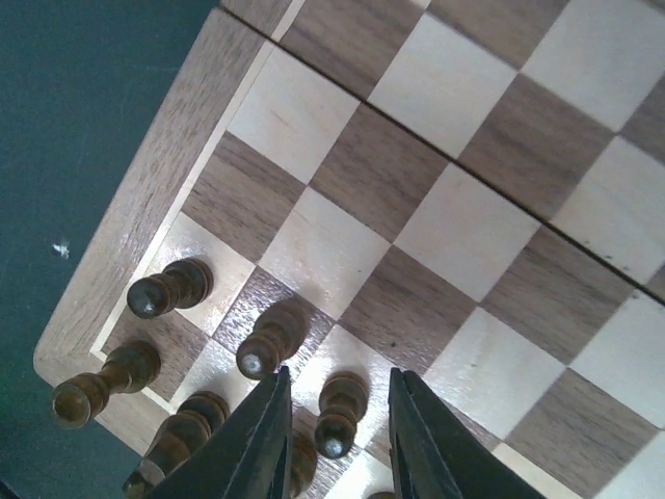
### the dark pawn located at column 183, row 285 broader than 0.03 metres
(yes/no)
no

